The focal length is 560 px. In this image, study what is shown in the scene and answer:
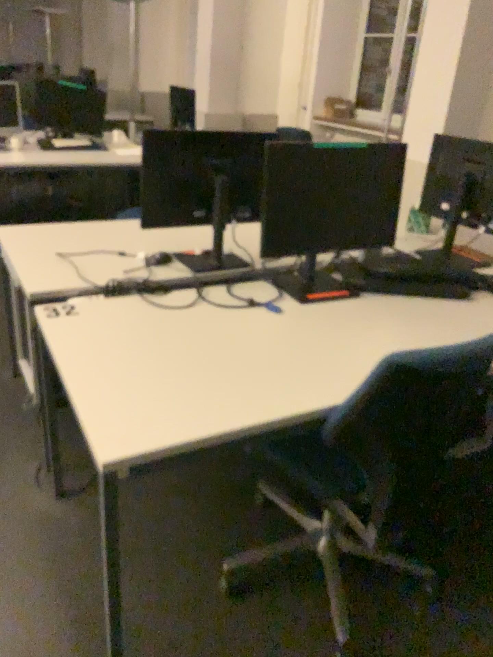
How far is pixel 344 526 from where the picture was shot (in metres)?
1.80

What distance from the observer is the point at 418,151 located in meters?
3.55

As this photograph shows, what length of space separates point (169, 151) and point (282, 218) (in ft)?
1.67

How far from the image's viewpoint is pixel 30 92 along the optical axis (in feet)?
13.9

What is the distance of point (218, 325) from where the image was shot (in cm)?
168

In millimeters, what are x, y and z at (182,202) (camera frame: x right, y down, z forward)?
(-233, -437, 2047)

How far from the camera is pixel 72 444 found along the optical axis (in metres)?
1.94

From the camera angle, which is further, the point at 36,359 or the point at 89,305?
the point at 36,359

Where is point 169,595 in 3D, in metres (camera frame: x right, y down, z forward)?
(-0.23, 0.81, 1.65)

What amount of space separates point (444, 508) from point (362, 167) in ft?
4.14

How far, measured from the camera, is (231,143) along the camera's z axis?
6.82 ft

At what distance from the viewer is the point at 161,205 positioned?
6.72ft

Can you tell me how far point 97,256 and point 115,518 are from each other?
0.97m

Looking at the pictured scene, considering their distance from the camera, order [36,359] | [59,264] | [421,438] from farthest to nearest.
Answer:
1. [59,264]
2. [36,359]
3. [421,438]

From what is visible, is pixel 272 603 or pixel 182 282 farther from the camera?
pixel 182 282

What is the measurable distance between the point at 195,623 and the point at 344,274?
1284 millimetres

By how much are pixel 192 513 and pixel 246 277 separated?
872 mm

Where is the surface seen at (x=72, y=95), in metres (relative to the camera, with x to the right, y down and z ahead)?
(-1.36, -1.78, 4.36)

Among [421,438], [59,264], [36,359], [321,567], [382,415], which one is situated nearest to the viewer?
[382,415]

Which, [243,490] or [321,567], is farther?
[243,490]

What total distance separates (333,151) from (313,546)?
1.28 meters

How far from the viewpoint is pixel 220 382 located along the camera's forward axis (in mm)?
1382

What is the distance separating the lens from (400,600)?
5.52 feet
